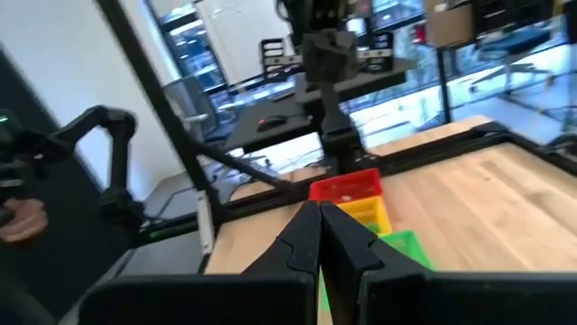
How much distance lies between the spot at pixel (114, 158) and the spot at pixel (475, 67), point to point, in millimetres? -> 3748 mm.
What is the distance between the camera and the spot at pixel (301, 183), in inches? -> 30.7 in.
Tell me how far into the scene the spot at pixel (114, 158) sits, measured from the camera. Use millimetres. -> 760 mm.
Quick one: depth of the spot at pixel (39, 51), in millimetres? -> 2314 mm.
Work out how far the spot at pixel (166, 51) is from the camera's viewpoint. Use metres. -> 3.369 m.
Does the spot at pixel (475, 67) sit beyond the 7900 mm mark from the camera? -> No.
